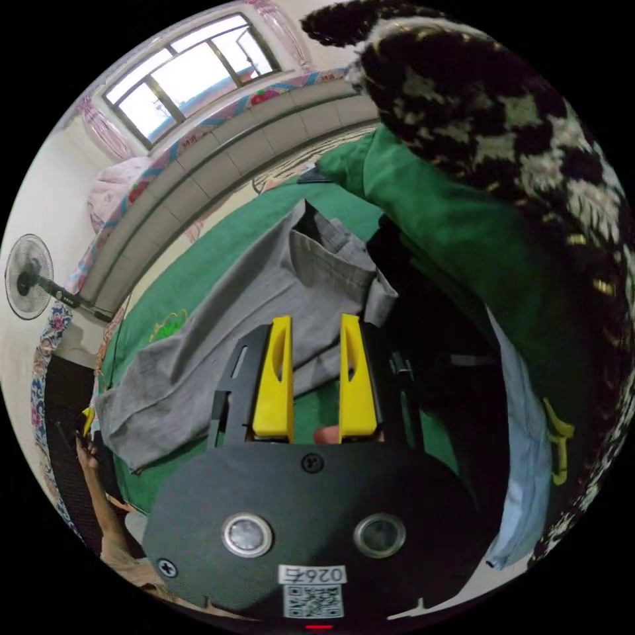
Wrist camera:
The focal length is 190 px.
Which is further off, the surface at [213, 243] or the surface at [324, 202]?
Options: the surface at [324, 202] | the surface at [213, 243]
the surface at [213, 243]
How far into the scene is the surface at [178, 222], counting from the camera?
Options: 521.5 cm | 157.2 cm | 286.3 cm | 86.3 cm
86.3 cm
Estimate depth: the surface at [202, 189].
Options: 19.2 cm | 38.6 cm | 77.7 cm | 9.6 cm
77.7 cm
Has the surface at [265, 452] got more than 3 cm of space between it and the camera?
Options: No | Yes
Yes
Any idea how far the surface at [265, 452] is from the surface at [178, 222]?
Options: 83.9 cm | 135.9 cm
135.9 cm
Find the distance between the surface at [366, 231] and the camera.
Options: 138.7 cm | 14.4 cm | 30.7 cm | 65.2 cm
30.7 cm
